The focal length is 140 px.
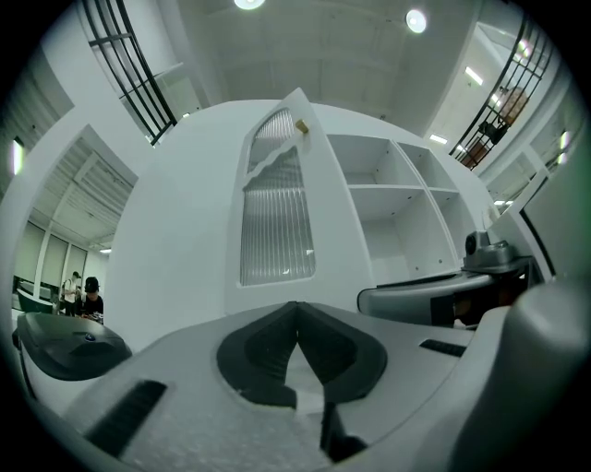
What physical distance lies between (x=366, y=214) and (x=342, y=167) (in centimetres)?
31.6

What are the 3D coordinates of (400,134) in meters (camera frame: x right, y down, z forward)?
(1.053, -1.019, 1.035)

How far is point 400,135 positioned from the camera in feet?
3.361

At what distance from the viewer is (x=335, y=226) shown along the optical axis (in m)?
0.155

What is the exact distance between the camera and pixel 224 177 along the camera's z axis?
762mm

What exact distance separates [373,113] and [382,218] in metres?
4.817

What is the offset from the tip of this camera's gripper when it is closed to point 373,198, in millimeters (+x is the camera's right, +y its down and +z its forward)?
(273, -184, 353)

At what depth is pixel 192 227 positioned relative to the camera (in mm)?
633

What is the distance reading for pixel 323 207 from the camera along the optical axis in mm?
168

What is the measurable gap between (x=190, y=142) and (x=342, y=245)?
1631 mm

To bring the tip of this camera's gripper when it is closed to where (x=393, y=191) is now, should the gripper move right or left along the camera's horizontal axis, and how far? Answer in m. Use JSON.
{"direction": "right", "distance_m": 0.339}

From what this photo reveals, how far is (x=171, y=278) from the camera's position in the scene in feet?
1.747

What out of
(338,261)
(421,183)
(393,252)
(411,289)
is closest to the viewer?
(411,289)

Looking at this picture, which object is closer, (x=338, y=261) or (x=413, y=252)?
(x=338, y=261)

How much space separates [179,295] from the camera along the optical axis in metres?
0.506

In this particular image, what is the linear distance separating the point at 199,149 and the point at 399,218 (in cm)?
149.0

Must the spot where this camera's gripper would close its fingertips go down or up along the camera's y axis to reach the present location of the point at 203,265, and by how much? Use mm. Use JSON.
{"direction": "down", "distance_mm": 90}

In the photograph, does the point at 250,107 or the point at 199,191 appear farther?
the point at 250,107

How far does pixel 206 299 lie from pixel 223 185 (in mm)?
606

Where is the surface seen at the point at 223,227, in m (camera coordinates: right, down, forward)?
(-0.347, -0.035, 0.627)

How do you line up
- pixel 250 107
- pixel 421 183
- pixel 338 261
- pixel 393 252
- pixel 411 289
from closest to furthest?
1. pixel 411 289
2. pixel 338 261
3. pixel 421 183
4. pixel 393 252
5. pixel 250 107

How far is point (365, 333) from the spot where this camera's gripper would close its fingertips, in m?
0.061

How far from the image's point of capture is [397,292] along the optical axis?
0.081 metres

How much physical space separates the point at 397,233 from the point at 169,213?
1.281 m

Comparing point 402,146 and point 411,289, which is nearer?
point 411,289

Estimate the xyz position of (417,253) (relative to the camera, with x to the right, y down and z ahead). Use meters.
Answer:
(0.514, 0.083, 0.479)

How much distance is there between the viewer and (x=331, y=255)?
0.151m
